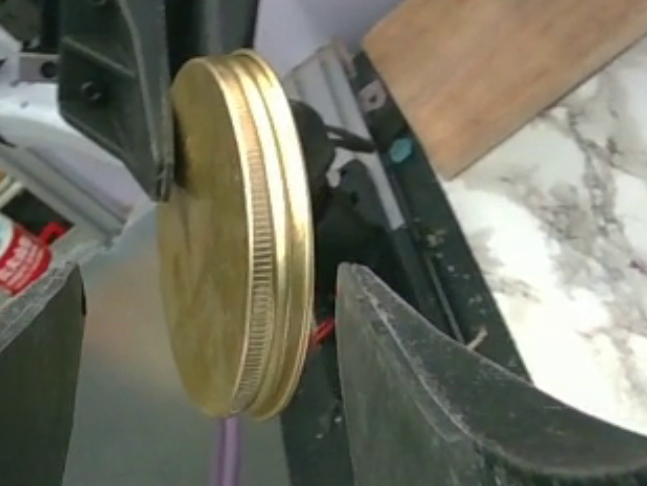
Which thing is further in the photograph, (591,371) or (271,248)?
(591,371)

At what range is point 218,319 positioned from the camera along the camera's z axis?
173 millimetres

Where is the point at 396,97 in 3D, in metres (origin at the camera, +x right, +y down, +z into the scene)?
(0.056, -0.114, 0.642)

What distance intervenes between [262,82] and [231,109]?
10mm

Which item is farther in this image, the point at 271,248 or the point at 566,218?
the point at 566,218

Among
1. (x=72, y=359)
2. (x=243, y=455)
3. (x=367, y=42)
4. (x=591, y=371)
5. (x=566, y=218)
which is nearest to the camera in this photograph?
(x=72, y=359)

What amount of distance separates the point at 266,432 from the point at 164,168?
0.370 metres

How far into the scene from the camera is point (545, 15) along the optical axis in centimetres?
58.1

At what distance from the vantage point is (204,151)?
0.579 feet

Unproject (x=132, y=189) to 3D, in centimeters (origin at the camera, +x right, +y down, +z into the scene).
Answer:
(-19.5, -5.5, 82.6)

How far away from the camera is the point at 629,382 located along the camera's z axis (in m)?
0.407

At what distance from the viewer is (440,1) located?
0.680 meters

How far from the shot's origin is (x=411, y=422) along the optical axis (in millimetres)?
83

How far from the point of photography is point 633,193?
465 millimetres

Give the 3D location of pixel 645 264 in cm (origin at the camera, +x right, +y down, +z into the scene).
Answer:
(16.3, 1.0, 43.6)

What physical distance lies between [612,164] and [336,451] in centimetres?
23.0

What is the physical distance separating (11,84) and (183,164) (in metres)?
0.408

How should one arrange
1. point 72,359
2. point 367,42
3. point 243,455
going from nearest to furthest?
point 72,359
point 243,455
point 367,42

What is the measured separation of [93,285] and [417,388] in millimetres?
765

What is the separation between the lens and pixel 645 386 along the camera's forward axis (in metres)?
0.401

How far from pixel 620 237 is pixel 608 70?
0.434 ft

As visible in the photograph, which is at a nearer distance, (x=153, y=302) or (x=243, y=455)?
(x=243, y=455)

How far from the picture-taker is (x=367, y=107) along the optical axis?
69.2 cm
